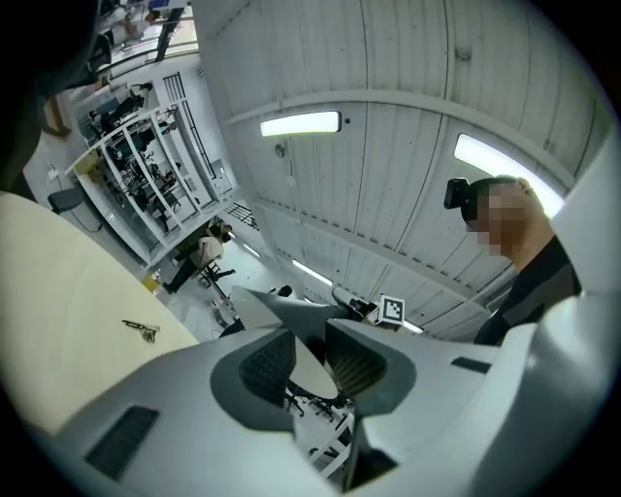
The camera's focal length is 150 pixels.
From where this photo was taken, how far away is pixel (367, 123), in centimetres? Depth: 126.2 centimetres.
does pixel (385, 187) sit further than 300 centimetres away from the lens No.
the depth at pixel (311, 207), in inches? I'd estimate 110.0 inches.
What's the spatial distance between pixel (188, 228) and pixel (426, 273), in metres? I get 4.314 metres.
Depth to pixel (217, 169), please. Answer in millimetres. I'd estimate 6945 millimetres.
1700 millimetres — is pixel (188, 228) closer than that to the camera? No.
